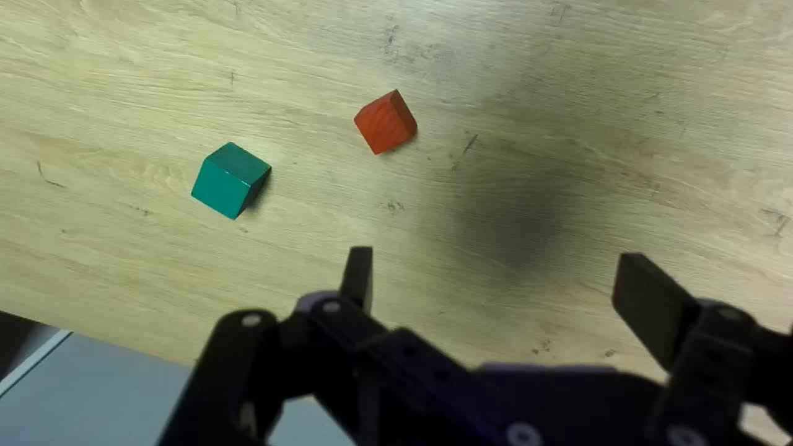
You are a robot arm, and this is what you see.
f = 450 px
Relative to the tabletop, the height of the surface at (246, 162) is 0.017 m.
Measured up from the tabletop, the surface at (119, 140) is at 0.000 m.
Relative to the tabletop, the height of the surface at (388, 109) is 0.035 m.
